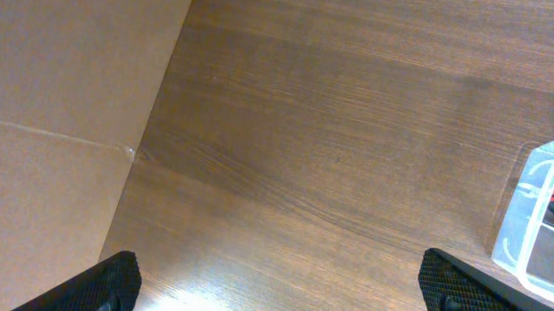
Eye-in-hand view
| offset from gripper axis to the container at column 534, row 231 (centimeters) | 26 right / 13 down |
